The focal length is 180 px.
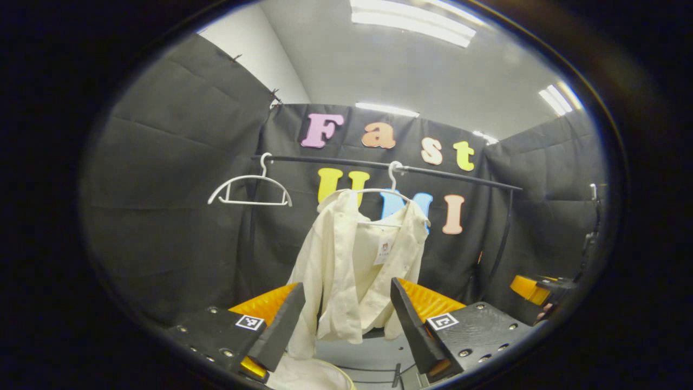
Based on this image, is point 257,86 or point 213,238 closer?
point 213,238

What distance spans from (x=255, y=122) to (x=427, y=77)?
2.260m

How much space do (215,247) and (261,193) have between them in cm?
50.6

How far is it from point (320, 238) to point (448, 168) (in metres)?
1.138

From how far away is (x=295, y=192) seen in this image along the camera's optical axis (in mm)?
1052

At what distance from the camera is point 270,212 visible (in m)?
1.021

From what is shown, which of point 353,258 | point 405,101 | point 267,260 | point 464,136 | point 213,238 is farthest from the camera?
point 405,101

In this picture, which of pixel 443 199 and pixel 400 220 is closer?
pixel 400 220

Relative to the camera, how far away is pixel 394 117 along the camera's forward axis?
47.25 inches

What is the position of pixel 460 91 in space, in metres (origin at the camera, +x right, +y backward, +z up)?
(1.644, -1.603, 1.760)

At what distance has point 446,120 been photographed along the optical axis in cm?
242.2

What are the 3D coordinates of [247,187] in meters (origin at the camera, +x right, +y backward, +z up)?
(-0.676, -1.044, 0.085)

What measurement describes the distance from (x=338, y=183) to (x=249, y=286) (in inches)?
41.80

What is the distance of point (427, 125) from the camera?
46.43 inches

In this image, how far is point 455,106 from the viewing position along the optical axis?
1.985 metres

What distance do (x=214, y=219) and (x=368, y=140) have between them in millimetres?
1164

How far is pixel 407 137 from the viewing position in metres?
1.150

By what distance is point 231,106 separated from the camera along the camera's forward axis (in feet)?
2.644

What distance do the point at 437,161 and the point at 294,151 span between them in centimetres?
102.5

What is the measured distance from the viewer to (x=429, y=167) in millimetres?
1090

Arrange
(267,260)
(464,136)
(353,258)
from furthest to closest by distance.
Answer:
(464,136), (267,260), (353,258)

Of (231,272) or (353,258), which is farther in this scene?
(231,272)

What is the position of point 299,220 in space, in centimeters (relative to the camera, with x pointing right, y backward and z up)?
(-28.8, -102.4, -15.4)
